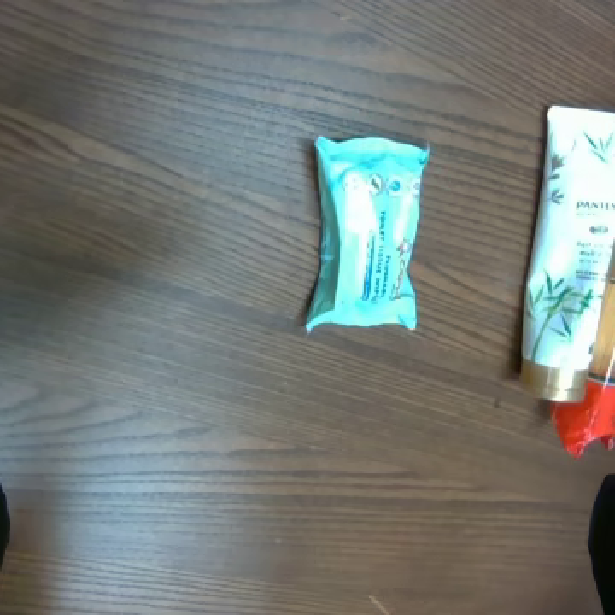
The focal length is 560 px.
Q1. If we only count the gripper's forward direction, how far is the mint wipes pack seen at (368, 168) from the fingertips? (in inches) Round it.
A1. 11 in

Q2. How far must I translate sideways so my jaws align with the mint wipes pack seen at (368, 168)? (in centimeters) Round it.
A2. 5 cm right

